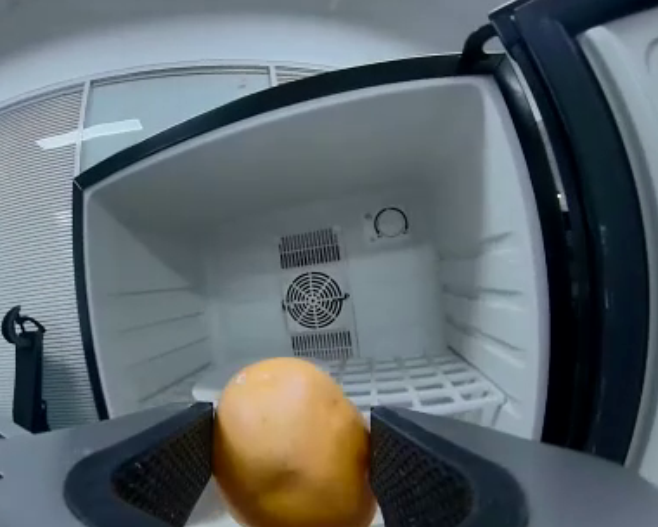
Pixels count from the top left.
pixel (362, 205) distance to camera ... 36cm
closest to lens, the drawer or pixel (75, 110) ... not in frame
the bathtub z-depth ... not found
